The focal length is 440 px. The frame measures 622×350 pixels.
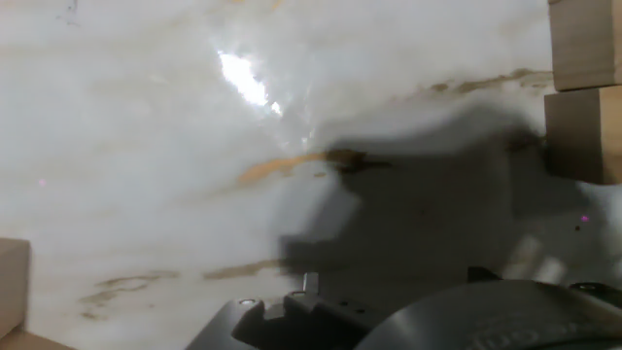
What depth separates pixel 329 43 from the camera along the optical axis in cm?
30.1

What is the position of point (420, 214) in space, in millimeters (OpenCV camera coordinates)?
(76, 28, 323)

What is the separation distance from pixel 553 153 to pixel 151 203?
0.287 m

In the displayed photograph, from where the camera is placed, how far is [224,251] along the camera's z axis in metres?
0.315

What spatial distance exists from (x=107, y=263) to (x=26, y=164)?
0.085m

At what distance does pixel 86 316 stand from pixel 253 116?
185mm

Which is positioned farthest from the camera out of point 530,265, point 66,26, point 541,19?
point 530,265

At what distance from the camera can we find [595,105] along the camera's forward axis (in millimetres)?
266

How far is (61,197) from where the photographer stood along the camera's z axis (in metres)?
0.301

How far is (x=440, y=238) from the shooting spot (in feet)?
1.070

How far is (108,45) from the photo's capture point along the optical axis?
0.291 m

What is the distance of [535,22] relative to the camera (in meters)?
0.309

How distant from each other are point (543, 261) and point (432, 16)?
20.0 centimetres

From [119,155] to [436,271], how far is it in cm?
24.2

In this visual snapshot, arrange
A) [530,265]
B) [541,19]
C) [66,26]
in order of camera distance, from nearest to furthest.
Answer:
[66,26]
[541,19]
[530,265]

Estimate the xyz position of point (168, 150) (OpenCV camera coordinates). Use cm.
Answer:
(-10.2, -1.8, 30.3)

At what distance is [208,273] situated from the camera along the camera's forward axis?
31.6 centimetres

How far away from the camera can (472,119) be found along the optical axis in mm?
316

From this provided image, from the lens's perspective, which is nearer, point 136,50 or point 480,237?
point 136,50

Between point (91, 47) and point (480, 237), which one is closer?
point (91, 47)

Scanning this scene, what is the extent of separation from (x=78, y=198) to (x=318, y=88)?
0.181 meters

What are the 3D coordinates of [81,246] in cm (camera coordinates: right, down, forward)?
(-16.4, 4.8, 30.7)

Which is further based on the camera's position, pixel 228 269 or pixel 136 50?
pixel 228 269
